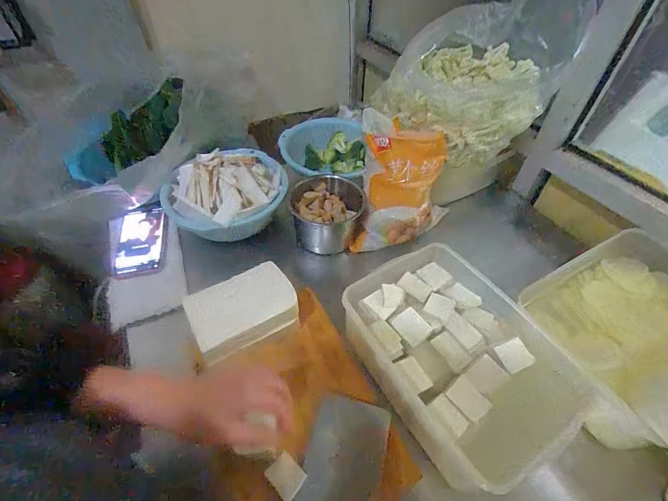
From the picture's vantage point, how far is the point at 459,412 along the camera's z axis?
381mm

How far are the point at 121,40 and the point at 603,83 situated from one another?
820 mm

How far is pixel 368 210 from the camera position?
23.05 inches

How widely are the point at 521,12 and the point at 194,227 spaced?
2.237ft

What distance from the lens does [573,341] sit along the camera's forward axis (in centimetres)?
48.1

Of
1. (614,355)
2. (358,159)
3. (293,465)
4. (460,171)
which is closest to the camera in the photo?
(293,465)

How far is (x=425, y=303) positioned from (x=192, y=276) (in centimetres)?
39.3

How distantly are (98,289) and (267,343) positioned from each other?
305mm

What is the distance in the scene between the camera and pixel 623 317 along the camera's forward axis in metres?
0.491

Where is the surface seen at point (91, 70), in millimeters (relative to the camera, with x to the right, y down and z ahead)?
(-461, -342, 643)

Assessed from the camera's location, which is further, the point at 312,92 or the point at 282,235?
the point at 312,92

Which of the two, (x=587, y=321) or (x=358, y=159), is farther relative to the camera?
(x=358, y=159)

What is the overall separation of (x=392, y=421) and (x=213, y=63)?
0.770 metres

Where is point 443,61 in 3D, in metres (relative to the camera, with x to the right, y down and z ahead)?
(0.219, -0.379, 0.679)

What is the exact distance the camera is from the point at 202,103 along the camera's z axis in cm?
90.2

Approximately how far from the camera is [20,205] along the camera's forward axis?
0.580 metres

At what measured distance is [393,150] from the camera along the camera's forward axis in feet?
1.781

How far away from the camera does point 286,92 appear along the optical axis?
0.934 m

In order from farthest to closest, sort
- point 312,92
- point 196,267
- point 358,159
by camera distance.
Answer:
point 312,92 > point 358,159 > point 196,267

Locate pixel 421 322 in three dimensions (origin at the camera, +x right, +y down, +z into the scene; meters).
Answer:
(0.118, 0.097, 0.456)

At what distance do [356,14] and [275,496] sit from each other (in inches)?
34.97

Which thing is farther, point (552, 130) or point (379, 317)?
point (552, 130)

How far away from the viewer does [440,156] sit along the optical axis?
0.525 meters
